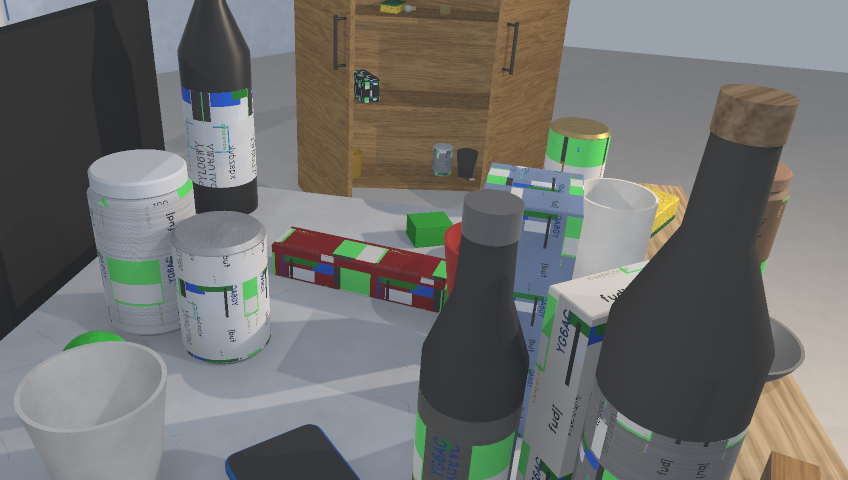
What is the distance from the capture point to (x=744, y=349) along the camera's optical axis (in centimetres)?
30.0

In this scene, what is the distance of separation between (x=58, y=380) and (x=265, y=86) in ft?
10.87

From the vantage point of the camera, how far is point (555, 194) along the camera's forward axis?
456 mm

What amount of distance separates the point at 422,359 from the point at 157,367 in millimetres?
183

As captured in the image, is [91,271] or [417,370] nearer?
[417,370]

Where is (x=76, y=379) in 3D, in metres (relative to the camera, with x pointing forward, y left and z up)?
(0.453, 0.227, -0.091)

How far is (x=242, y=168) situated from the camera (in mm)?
792

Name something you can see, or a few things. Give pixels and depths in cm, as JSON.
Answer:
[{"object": "box", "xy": [361, 268], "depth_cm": 66.9}, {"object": "mug", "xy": [612, 227], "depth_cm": 67.3}]

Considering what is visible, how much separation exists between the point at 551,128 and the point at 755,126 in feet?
1.90

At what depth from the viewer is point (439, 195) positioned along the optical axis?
2517 mm

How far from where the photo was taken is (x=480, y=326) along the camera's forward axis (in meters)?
0.35

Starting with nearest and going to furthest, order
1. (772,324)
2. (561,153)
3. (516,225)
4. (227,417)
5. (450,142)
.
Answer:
(516,225) < (227,417) < (772,324) < (561,153) < (450,142)

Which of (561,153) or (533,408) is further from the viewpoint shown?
(561,153)

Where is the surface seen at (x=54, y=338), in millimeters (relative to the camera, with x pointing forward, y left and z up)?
(594, 316, -84)

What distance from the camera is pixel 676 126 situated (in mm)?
3428

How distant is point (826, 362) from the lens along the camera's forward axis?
5.777ft

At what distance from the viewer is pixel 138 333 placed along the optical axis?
59.6cm

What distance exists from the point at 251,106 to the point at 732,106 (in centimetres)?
60.5
